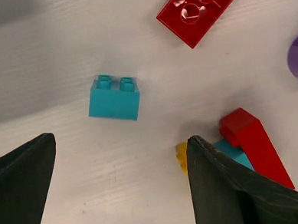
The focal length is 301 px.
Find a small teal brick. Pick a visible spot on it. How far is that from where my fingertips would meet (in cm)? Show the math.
Where the fingertips would meet: at (118, 141), depth ~ 14.9 cm
Small teal brick: at (115, 98), depth ~ 18.9 cm
Forward = object depth - fingertip depth = 18.9 - 14.9 = 4.0 cm
Right of the fingertips ~ -0.3 cm
Down from the fingertips ~ -2.2 cm
Total distance = sqrt(forward**2 + right**2 + down**2) = sqrt(4.0**2 + (-0.3)**2 + (-2.2)**2) = 4.6 cm
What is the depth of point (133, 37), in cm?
21.0
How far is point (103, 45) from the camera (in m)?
0.210
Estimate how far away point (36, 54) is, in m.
0.209
